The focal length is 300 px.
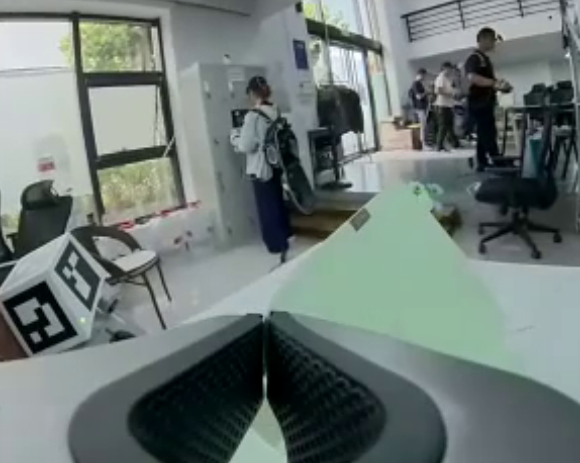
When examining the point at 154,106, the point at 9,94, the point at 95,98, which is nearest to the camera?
the point at 9,94

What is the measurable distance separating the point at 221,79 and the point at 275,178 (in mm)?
1186

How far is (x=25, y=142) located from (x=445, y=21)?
6690 millimetres

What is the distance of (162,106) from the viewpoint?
10.004 feet

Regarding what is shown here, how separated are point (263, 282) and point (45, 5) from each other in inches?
126.25

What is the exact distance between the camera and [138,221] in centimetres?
283.8

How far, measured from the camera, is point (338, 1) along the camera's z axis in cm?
432.6

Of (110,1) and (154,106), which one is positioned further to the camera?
(154,106)

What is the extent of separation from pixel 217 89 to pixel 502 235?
2804 mm

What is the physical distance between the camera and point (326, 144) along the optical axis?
4.347 metres

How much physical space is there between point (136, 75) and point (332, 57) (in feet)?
10.712

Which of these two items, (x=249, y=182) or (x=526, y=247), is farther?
(x=249, y=182)

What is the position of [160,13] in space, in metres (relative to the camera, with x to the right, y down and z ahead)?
(-1.419, -2.332, 2.609)

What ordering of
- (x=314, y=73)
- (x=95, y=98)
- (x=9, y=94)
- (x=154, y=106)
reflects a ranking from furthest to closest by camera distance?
(x=314, y=73), (x=154, y=106), (x=95, y=98), (x=9, y=94)

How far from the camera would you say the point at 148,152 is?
3.067 meters

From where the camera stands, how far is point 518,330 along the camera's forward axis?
39.7 centimetres

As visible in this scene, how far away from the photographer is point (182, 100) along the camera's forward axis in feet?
9.177

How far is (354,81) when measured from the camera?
492.4cm

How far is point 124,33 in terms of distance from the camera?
8.350 feet

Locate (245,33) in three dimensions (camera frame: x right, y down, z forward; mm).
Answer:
(-561, -2521, 3355)

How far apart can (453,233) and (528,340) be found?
239.6cm

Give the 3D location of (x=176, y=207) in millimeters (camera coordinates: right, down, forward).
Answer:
(-1264, -245, 3286)
